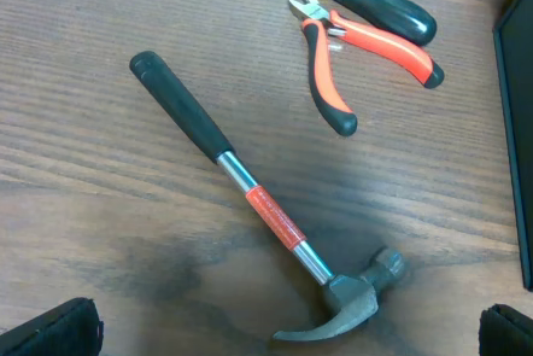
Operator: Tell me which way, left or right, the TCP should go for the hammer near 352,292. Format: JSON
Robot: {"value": "right"}
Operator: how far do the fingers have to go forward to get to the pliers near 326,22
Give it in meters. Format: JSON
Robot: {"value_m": 0.192}
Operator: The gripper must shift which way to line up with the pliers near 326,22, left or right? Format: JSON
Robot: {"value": "right"}
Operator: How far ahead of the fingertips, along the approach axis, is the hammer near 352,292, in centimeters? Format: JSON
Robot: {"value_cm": 5.8}
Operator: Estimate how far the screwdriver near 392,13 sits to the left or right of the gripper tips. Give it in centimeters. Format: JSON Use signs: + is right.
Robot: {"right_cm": 6.2}
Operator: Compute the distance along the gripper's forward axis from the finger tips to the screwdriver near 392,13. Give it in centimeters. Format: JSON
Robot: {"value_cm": 19.4}
